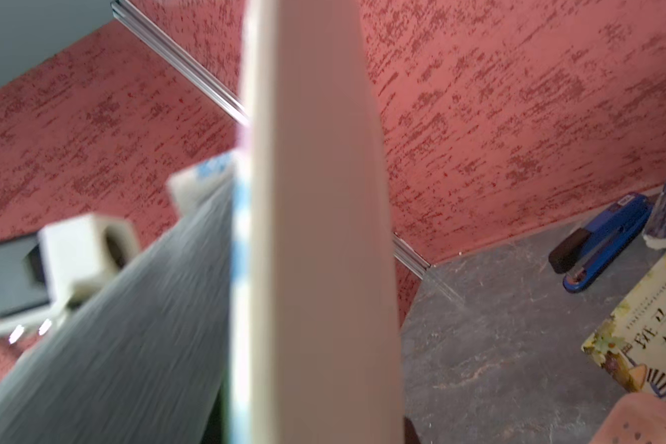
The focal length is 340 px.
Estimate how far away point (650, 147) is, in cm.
47.5
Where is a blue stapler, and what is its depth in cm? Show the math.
Position in the image: (596, 243)
Endpoints: (587, 224), (617, 254)
Span in pixels = sqrt((617 - 587)**2 + (254 - 224)**2) = 42 px
Physical span ~ 5.7 cm
Distance = focal length * physical span / span in pixels = 340 * 5.7 / 42 = 46.1 cm
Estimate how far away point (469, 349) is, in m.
0.602
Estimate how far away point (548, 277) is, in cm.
55.3
